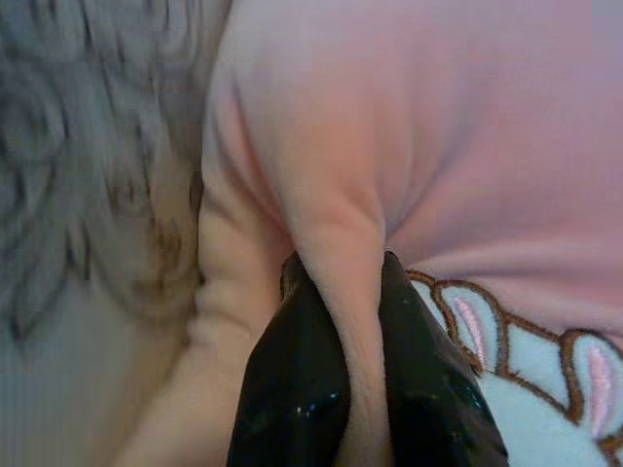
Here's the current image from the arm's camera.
Prompt: Which one is more distant from the lens: the spot at <236, 421> or the spot at <429, 163>?
Response: spot at <429, 163>

Prompt: In three-dimensional space, how far apart are the spot at <429, 163> and the spot at <236, 421>? Measure in millimetres. No need to be exact.
Response: 70

Prompt: What's the depth to the spot at <470, 59>? Measure in millimetres. No need to be exact.
Response: 95

Prompt: Tell me how far into the scene the spot at <573, 392> sits, measured from the camera. Measure in millimetres. No need to be exact.
Response: 92

Prompt: Find the distance between the spot at <578, 298> and the camera. Measure in millimetres. No need to be exact.
Response: 100

